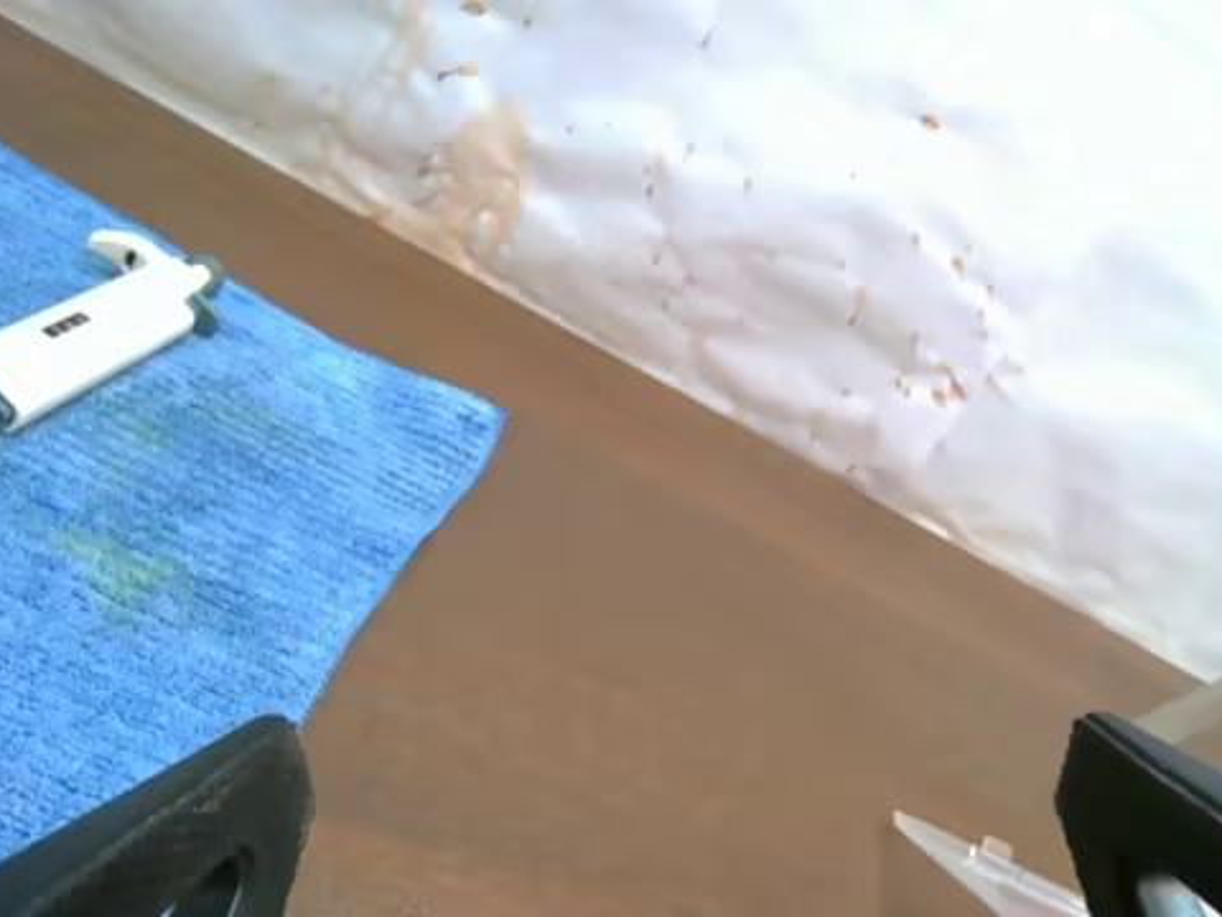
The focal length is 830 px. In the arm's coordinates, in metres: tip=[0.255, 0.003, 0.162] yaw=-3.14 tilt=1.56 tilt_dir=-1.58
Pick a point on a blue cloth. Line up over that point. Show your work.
Blue cloth: pixel (136, 559)
Spot straight below the gripper: below the picture
Offset right in the picture ≈ -0.121 m
Offset up in the picture ≈ 0.147 m
Picture right, in the arm's axes = (cos(yaw), sin(yaw)) = (cos(-3.14), sin(-3.14)) = (-1.000, -0.002)
Picture up, in the arm's axes = (-sin(yaw), cos(yaw)) = (0.002, -1.000)
Move = offset right × picture right + offset up × picture up = -0.121 × (-1.000, -0.002) + 0.147 × (0.002, -1.000) = (0.121, -0.147) m
New position = tip + move = (0.255, 0.003) + (0.121, -0.147) = (0.376, -0.144) m
Distance to move = √(0.121² + (-0.147)²) = 0.190 m
Lined up to begin with (within 0.02 m)? 0.190 ≥ 0.02, so no
